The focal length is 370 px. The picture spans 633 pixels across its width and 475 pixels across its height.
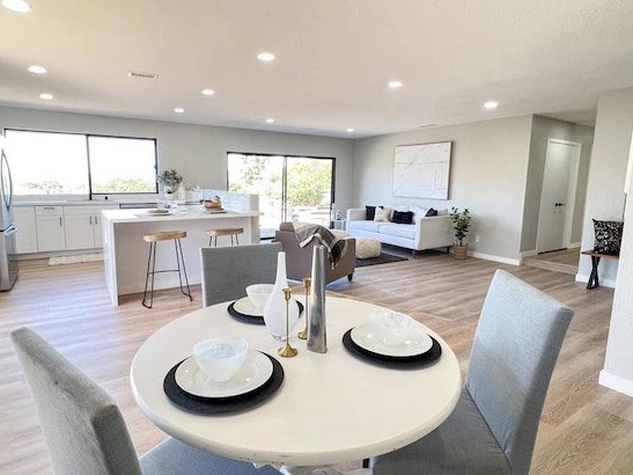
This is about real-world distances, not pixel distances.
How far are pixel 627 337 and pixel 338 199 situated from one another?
7.26m

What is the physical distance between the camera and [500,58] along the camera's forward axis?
3.20 metres

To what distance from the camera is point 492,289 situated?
152 cm

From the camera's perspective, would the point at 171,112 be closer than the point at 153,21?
No

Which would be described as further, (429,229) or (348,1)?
(429,229)

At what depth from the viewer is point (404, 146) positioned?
25.7 feet

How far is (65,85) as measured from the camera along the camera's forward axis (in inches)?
162

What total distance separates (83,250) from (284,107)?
13.4 ft

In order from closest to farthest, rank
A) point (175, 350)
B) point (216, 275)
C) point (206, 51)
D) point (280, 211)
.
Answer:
point (175, 350) → point (216, 275) → point (206, 51) → point (280, 211)

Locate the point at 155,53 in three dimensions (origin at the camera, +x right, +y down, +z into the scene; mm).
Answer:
(-1382, -1574, 3083)

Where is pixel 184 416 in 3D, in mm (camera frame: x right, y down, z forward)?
(-322, 433, 896)

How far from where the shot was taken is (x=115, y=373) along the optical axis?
2455 mm

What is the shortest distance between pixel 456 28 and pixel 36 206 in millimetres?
6147

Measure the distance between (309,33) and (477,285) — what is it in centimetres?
369

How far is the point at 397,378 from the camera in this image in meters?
1.11

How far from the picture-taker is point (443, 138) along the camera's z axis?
708 cm

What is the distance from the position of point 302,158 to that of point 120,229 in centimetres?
537

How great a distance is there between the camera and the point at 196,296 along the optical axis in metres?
4.11

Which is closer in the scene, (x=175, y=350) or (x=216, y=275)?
(x=175, y=350)

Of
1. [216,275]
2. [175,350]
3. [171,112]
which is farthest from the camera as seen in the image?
[171,112]

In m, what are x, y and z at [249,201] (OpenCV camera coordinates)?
(-0.85, -0.46, 4.60)

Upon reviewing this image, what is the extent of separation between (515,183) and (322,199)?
4.33m

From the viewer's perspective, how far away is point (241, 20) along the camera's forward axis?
7.99ft
